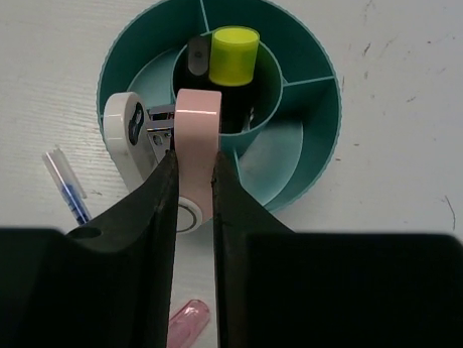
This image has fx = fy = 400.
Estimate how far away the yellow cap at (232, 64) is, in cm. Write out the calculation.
True size ≈ 3.4 cm
Edges: (230, 86), (237, 26)
Size in pixels = √((237 - 230)² + (86 - 26)²) = 60 px
Depth = focal length · true size / size in pixels = 400 · 3.4 / 60 = 22.7 cm
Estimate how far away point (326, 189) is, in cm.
32.5
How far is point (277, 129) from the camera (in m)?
0.309
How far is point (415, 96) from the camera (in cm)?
35.7
